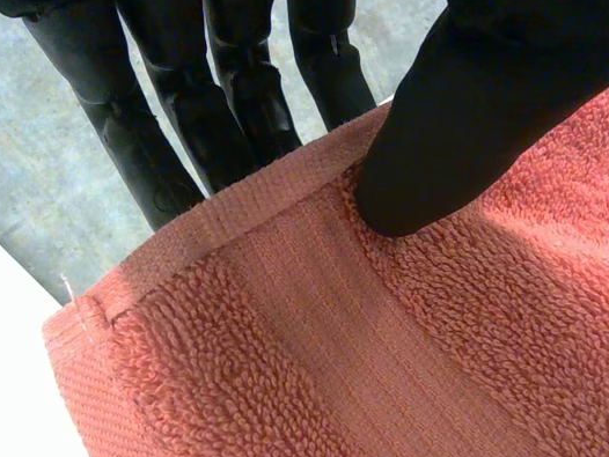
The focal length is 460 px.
* **the spot at pixel x=45, y=238 depth value:** 24.5 inches.
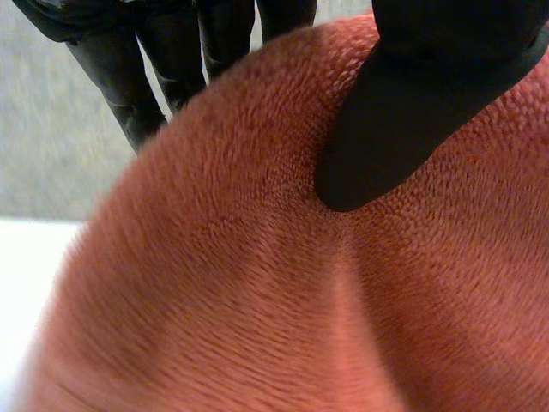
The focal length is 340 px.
* **the spot at pixel x=35, y=131 depth value:** 20.0 inches.
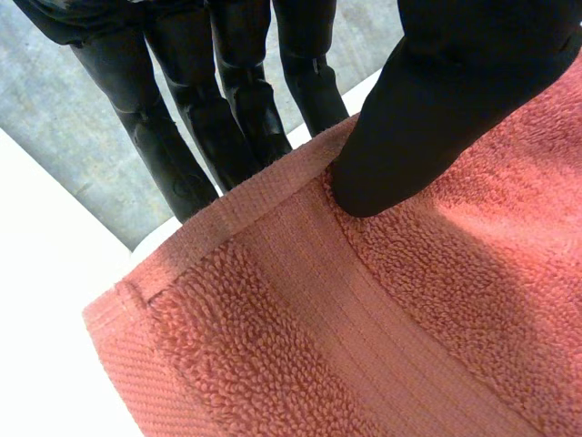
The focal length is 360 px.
* **the spot at pixel x=104, y=240 depth value:** 24.0 inches.
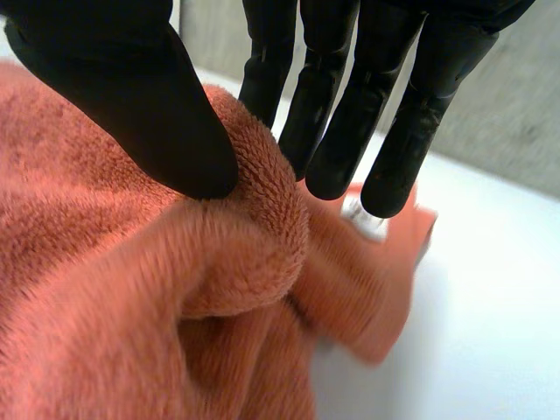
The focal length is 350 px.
* **the spot at pixel x=556, y=194 depth value:** 18.4 inches.
